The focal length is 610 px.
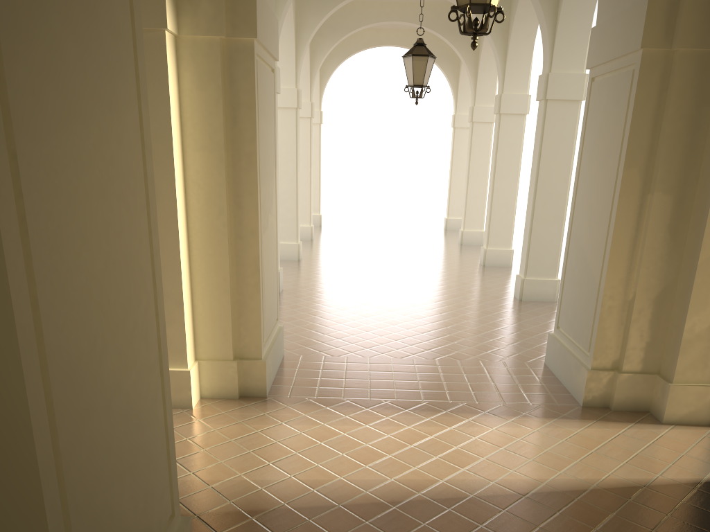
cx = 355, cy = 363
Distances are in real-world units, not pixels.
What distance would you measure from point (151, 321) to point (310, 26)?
507 inches

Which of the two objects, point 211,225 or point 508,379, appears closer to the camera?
point 211,225

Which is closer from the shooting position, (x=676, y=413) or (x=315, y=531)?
(x=315, y=531)

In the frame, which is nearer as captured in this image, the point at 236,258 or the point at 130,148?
the point at 130,148

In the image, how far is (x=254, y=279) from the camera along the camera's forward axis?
6.38 m

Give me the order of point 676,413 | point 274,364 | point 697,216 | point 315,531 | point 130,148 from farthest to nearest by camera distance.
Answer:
point 274,364 → point 676,413 → point 697,216 → point 315,531 → point 130,148

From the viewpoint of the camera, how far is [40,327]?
6.70 ft

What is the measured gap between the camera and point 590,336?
6.68 meters

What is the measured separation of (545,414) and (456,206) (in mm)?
17082

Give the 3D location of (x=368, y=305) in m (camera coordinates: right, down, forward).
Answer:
(0.24, -1.05, 11.00)

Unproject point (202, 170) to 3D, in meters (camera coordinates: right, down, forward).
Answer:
(-1.49, -1.89, 5.94)

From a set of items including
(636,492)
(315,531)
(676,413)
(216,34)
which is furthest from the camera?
(676,413)

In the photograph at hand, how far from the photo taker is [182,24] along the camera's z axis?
18.0 feet

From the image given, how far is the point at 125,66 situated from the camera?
2668mm

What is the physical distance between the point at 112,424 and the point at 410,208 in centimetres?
3030

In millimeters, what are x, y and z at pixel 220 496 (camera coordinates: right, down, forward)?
(-1064, 1055, 4791)

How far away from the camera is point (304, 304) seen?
10.9 metres

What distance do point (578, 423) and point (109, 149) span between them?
5.26 meters

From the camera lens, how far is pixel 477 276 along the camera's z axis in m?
13.9

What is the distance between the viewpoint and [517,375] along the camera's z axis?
7631mm

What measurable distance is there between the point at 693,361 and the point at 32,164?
6184 mm

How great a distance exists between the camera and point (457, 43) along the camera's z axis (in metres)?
17.1

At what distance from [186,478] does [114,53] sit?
3384 mm
